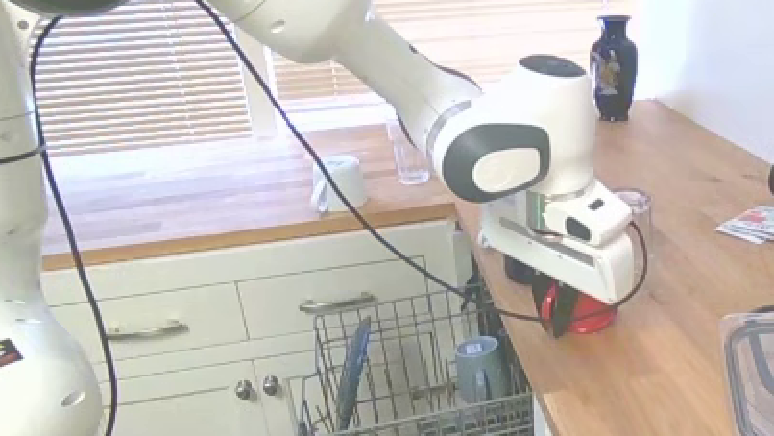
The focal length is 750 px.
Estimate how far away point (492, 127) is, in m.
0.716
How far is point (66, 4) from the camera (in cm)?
46.4
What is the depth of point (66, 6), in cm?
46.7
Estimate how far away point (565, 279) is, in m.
0.857
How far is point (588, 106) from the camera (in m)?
0.755
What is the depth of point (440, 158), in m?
0.727
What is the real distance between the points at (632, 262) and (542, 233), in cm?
10.3
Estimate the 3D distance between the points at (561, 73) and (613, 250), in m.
0.193
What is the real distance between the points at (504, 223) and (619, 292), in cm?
16.7
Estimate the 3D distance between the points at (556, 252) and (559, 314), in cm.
9.3
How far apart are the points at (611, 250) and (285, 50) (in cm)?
37.9
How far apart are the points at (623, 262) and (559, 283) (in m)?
0.102
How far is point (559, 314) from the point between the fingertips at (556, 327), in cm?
4.1
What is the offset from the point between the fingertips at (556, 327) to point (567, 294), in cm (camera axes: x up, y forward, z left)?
4.5, -5.3, -1.0
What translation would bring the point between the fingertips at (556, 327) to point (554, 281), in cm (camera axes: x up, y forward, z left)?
6.1, -5.4, 0.6
